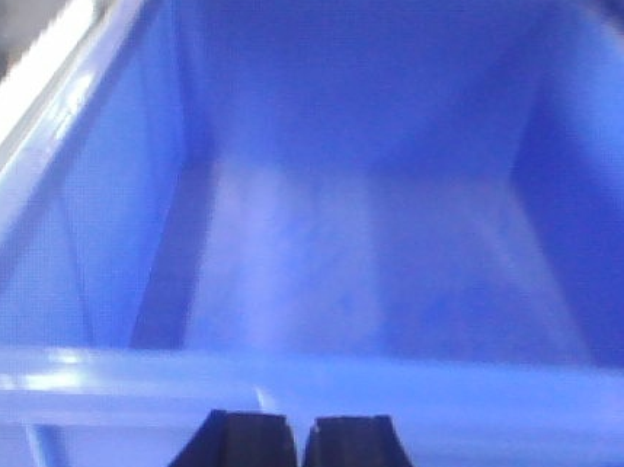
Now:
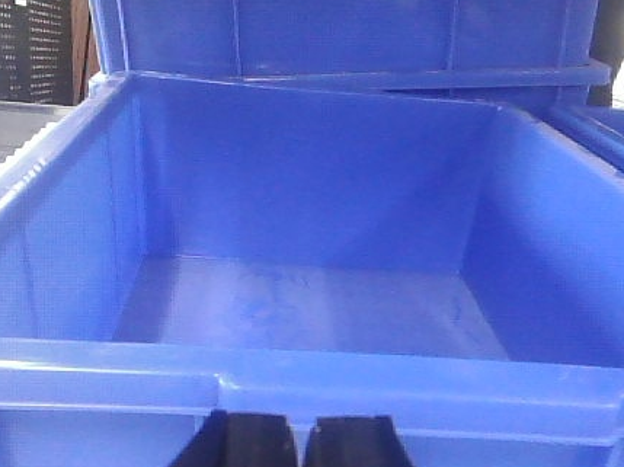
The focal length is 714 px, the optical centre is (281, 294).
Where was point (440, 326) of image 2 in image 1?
[485, 242]
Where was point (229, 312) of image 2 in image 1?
[269, 228]
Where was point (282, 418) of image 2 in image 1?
on the gripper
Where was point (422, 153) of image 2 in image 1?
[475, 52]
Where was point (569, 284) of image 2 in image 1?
out of view
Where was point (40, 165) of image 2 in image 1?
[72, 114]
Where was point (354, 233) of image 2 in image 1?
[399, 138]
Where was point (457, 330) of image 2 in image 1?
[503, 247]
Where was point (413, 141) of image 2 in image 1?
[466, 40]
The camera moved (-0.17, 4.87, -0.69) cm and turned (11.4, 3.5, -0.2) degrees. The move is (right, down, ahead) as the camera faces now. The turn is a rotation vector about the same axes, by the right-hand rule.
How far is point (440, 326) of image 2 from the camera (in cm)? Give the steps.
Same point in image 1: (485, 242)
Lens distortion: small
Without the rotation = (485, 242) rotated by (-11.4, -3.5, 0.2) degrees = (439, 385)
Shift in y = 385 - 326 = 59 px
Pixels from centre = 385 - 294 = 91 px
Depth = (focal length · move down - pixels from centre · move ahead) / shift = (714 · 4.87 - 91 · (-0.69)) / 59 = (3477.18 - (-62.79)) / 59 = 3539.97 / 59 = 60.0 cm
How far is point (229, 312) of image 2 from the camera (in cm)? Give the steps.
Same point in image 1: (269, 228)
Lens distortion: small
Without the rotation = (269, 228) rotated by (-11.4, -3.5, 0.2) degrees = (225, 370)
Shift in y = 370 - 312 = 58 px
Pixels from centre = 370 - 294 = 76 px
Depth = (focal length · move down - pixels from centre · move ahead) / shift = (714 · 4.87 - 76 · (-0.69)) / 58 = (3477.18 - (-52.44)) / 58 = 3529.62 / 58 = 60.9 cm
